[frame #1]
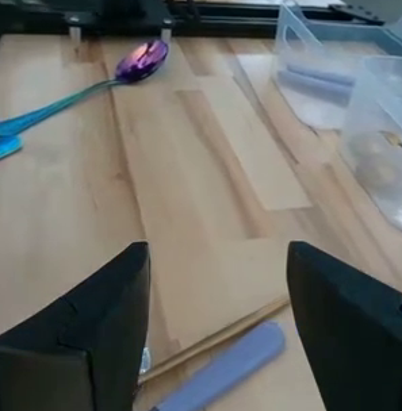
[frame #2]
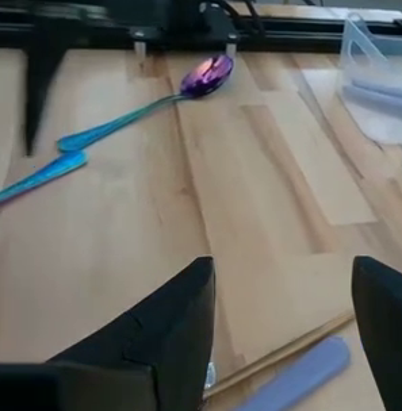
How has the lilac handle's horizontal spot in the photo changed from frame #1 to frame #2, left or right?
right

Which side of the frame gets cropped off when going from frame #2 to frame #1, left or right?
left

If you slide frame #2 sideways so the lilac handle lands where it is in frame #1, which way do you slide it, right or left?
left

